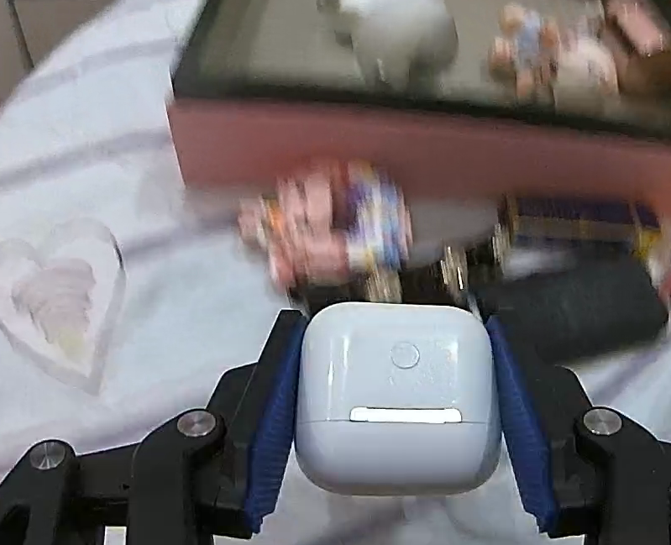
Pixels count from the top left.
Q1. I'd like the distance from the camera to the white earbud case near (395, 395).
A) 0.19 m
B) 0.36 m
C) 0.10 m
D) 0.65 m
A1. C

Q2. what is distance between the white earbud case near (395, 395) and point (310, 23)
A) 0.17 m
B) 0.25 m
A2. B

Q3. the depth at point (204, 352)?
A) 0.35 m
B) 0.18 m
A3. B

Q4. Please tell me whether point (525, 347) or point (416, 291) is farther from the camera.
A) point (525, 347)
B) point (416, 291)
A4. B

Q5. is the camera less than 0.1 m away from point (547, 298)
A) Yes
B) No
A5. B

